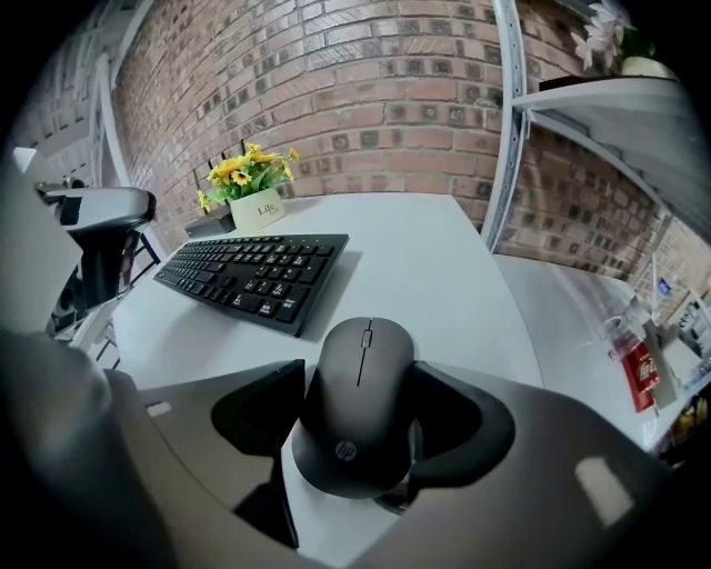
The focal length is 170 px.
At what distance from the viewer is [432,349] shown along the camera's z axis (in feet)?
0.374

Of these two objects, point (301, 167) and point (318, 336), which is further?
point (301, 167)

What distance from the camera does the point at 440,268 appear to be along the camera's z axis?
179 millimetres

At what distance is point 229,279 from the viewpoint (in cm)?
16.0

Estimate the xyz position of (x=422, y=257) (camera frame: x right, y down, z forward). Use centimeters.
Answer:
(8.0, -2.8, 19.8)

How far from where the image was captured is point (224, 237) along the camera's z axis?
0.350 meters

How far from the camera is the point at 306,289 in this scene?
134 millimetres

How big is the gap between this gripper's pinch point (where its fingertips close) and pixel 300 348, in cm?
4.3

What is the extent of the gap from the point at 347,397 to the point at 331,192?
0.529 m

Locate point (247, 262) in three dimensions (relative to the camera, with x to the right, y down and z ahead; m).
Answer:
(-0.131, -0.021, 0.179)

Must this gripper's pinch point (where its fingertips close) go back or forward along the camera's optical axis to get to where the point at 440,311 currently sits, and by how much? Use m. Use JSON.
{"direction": "forward", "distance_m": 0.031}

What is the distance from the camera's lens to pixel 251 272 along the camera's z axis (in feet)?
0.539

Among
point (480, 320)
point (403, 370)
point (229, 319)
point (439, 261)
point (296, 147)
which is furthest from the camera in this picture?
point (296, 147)

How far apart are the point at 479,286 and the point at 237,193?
46.1cm

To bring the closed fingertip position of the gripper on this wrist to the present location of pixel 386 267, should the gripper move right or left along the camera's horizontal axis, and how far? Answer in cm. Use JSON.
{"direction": "right", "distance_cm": 4.0}

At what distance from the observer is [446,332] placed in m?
0.122

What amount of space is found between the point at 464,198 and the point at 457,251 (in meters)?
0.308

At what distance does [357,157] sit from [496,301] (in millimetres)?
459

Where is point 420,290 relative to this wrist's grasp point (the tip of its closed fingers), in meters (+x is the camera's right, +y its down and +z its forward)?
(0.069, -0.043, 0.052)

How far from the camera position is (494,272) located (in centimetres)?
16.4

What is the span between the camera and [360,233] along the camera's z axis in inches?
10.23

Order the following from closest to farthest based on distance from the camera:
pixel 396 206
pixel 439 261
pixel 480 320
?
1. pixel 480 320
2. pixel 439 261
3. pixel 396 206

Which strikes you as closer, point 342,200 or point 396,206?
point 396,206

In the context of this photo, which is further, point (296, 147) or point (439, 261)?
point (296, 147)

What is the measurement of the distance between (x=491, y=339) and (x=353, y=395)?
0.116 meters

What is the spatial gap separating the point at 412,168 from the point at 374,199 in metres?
0.134

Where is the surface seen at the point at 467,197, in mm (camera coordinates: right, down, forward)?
(297, -225, 381)
